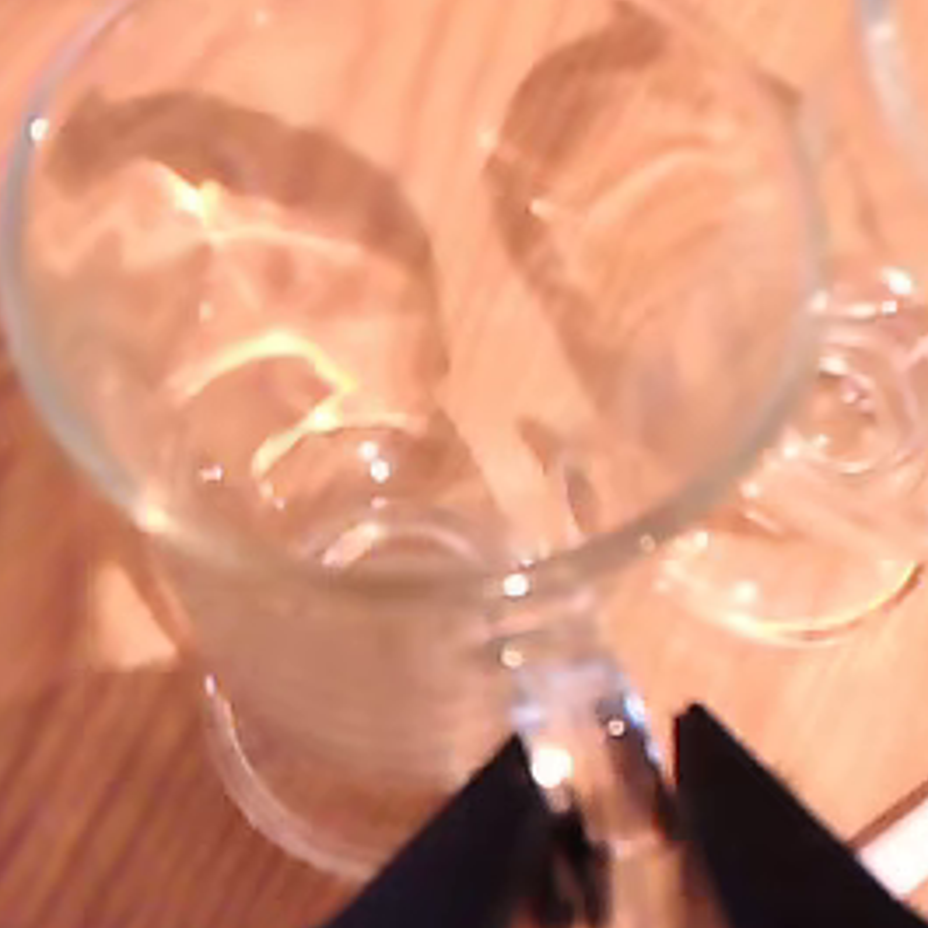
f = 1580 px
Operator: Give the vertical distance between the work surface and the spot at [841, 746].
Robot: Its height is 0 mm.
